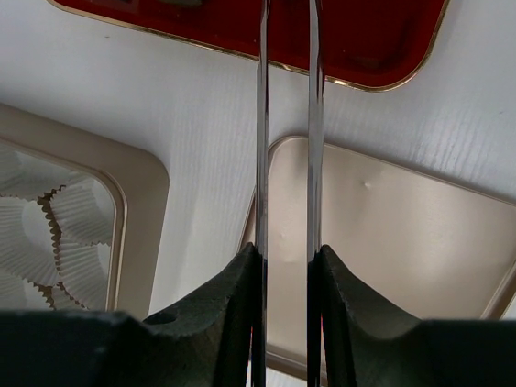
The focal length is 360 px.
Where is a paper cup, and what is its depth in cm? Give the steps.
Position in the image: (82, 207)
Edge pixels: (82, 181), (82, 244)
Apparent span = 244 - 181 = 63 px
Actual span ≈ 4.3 cm
Depth = focal length × actual span / apparent span = 360 × 4.3 / 63 = 24.6 cm
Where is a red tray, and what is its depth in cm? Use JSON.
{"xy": [379, 29], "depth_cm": 20.3}
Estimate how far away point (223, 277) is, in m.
0.107
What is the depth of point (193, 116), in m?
0.237
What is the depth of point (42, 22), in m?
0.231
